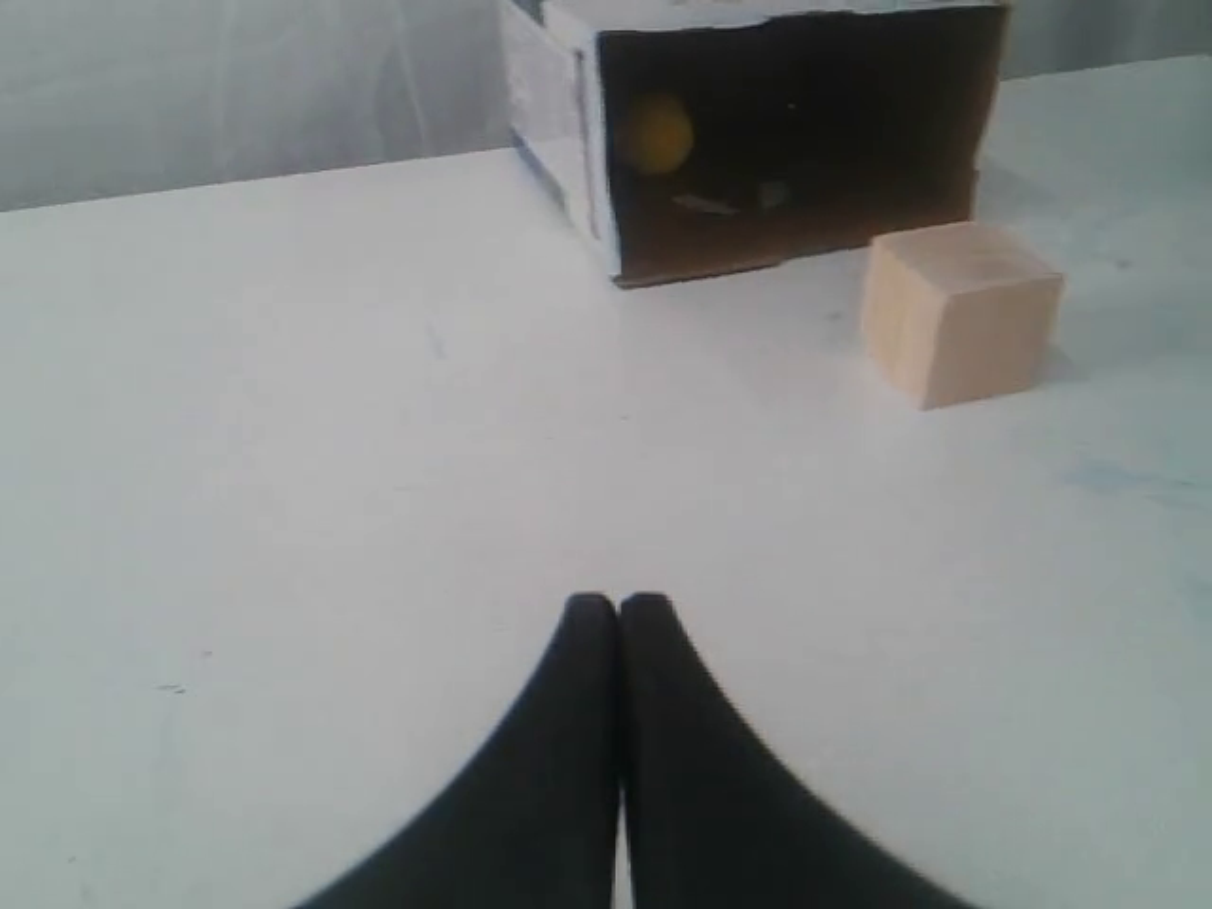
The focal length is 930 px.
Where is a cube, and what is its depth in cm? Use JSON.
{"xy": [959, 309], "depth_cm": 39.7}
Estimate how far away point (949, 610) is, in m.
0.327
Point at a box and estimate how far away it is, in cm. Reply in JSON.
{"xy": [796, 135], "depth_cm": 52.7}
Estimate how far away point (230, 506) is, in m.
0.376
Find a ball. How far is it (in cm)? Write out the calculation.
Location: (659, 135)
Edge pixels: (659, 95), (659, 175)
Apparent span = 175 - 95 = 80 px
Physical span ~ 4.2 cm
Distance from the camera = focal length * physical span / apparent span = 930 * 4.2 / 80 = 48.8 cm
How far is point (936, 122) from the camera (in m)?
0.544
